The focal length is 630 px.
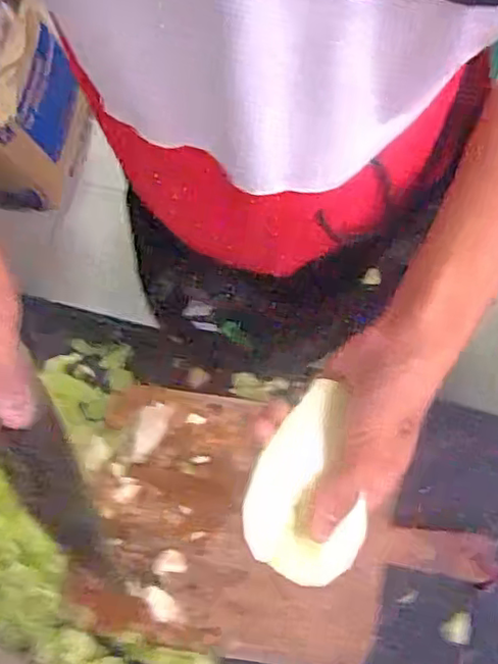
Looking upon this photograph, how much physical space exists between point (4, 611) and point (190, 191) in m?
0.425

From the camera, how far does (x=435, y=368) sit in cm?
35.1

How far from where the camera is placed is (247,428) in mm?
624

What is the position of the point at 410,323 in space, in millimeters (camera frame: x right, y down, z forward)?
(97, -5, 361)

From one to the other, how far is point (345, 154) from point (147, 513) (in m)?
0.407

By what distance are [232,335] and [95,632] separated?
12.05 inches

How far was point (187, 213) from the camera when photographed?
1.571 feet

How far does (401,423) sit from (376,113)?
16.7 centimetres

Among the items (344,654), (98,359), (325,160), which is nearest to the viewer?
(325,160)

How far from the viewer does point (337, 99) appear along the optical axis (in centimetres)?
30.6

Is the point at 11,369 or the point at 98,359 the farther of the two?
the point at 98,359

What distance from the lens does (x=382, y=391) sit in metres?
0.349

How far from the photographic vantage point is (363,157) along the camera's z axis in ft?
1.142

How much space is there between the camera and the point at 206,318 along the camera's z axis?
517mm

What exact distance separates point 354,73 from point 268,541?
0.790 feet

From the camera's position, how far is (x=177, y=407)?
64.1 centimetres

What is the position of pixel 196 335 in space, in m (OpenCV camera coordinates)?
(-0.040, 0.003, 0.541)

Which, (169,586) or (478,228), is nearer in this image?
(478,228)

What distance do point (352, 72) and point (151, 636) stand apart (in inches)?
20.32

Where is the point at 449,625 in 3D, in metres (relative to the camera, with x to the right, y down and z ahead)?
(0.192, 0.281, 0.562)

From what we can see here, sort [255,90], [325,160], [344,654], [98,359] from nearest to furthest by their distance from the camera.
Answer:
[255,90]
[325,160]
[344,654]
[98,359]

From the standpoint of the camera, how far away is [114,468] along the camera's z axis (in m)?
0.624

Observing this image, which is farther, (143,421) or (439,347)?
(143,421)
